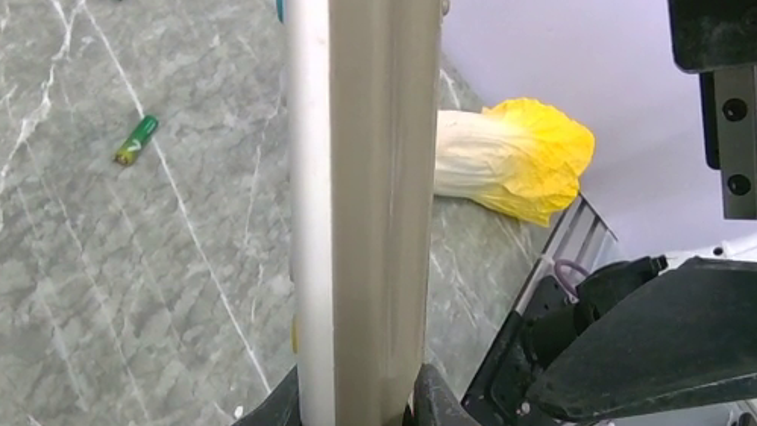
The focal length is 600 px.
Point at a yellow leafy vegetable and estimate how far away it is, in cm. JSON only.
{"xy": [515, 156], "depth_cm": 56.3}
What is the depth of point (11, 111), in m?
0.354
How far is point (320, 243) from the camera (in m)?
0.086
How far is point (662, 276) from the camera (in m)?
0.152
